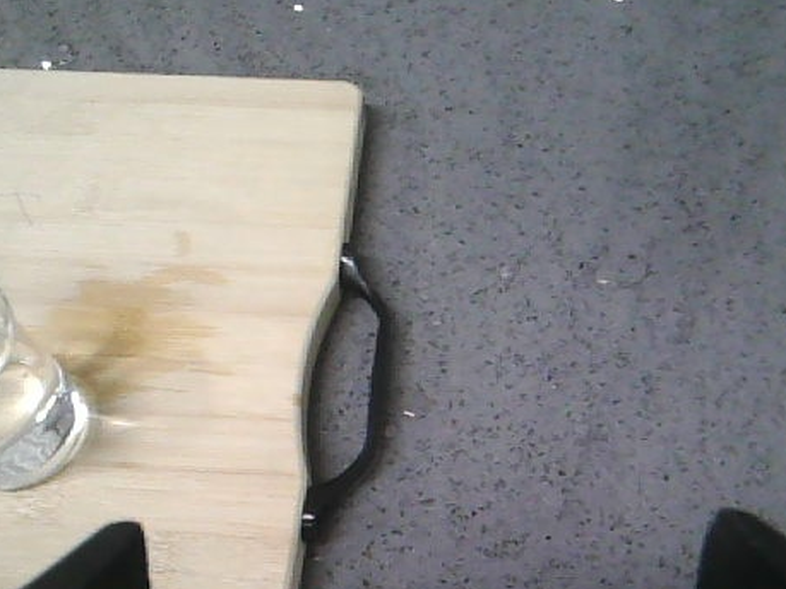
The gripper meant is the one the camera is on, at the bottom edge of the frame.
Operator: Tell me whether the black handle is left or right of the end effector.
Robot: left
Operator: From the camera, how far is the black handle (cm)? Leave out the unit.
Robot: 27.2
